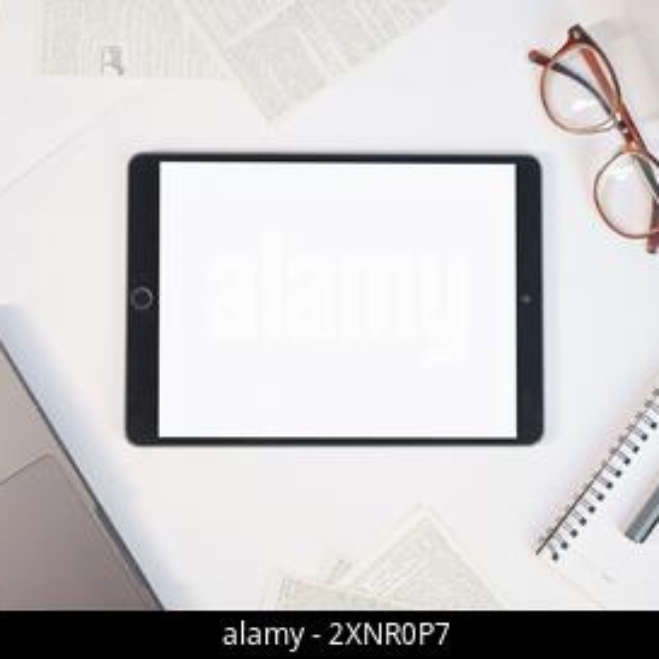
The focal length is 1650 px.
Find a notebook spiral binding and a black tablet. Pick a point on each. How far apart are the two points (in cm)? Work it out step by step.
Notebook spiral binding: pixel (645, 423), depth ≈ 98.3 cm
Black tablet: pixel (334, 300), depth ≈ 98.8 cm
Gap across the image ≈ 20.0 cm
Depth gap = 98.8 - 98.3 = 0.5 cm
Straight-line distance = √(gap across the image² + depth gap²) = √(20.0² + 0.5²) = 20.0 cm
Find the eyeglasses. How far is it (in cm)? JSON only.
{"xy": [607, 112], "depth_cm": 99.5}
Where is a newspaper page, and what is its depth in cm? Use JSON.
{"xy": [394, 578], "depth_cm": 99.1}
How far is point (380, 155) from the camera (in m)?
0.990
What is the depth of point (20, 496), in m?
0.977
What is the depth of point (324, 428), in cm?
99.0
